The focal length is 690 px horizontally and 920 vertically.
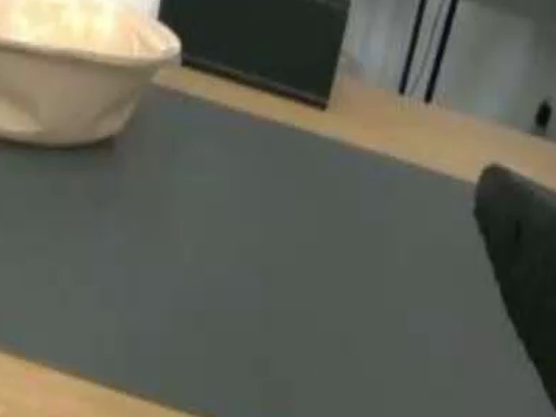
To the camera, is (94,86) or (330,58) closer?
(94,86)

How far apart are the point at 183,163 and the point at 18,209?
0.515 feet

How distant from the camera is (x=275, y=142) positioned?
63.7 cm

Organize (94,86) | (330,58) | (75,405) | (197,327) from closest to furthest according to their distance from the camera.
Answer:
(75,405) < (197,327) < (94,86) < (330,58)

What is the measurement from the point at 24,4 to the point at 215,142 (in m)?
0.184

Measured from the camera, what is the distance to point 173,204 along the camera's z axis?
480 millimetres

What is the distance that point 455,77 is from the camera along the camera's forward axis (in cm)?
304.1

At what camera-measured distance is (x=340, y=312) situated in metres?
0.434

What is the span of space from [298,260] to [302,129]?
0.227 meters

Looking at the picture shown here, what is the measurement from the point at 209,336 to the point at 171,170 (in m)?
0.172

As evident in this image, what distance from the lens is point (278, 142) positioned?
0.639 m

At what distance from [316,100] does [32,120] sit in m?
0.370

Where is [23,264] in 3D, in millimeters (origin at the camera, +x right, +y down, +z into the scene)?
(-144, 24, 367)

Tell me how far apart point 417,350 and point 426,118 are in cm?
46.3

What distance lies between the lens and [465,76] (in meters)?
3.043

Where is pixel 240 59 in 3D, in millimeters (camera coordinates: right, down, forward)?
(-44, -122, 749)

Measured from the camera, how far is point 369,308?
448 mm

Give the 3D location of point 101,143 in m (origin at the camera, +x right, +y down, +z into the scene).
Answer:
(-0.139, -0.038, 0.519)

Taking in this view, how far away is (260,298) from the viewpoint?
41.6 cm

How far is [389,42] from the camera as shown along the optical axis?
3.101 meters

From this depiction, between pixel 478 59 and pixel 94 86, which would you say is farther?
pixel 478 59

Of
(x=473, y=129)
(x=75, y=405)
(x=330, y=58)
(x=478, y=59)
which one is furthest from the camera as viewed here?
(x=478, y=59)
